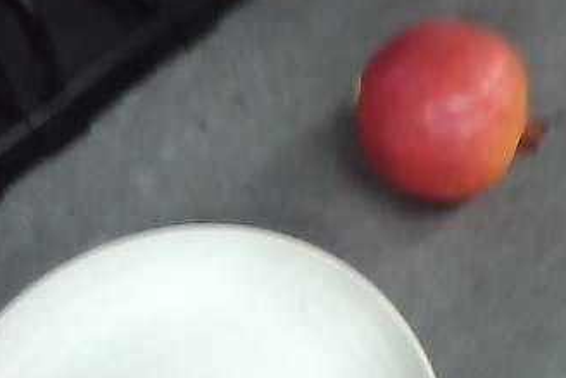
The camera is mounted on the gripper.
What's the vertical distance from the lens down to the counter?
About 0.339 m.

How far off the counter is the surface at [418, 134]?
About 0.055 m.

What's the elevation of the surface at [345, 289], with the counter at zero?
About 0.020 m.

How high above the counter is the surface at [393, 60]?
About 0.064 m.

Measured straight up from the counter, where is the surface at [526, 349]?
About 0.000 m.

